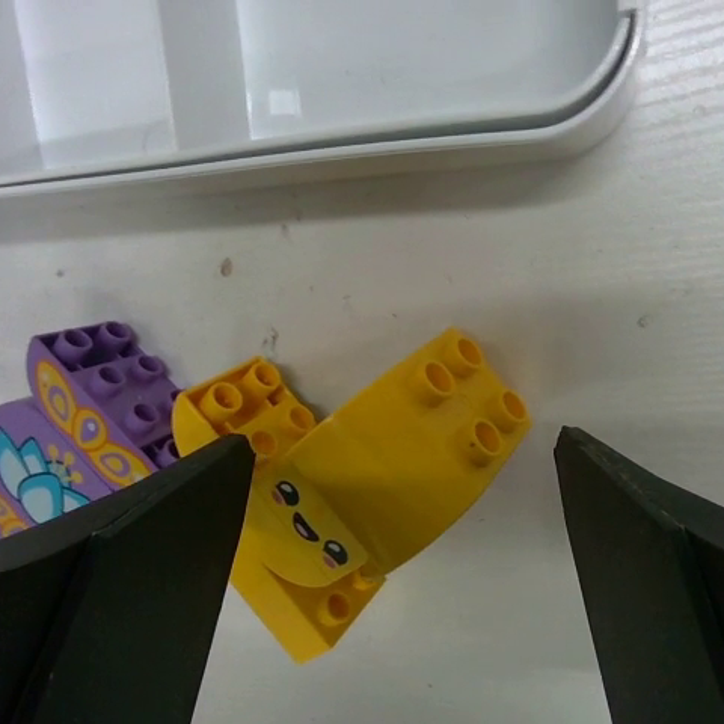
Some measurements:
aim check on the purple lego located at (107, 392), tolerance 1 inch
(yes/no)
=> no
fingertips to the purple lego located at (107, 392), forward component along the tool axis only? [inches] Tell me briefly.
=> Around 1.1 inches to go.
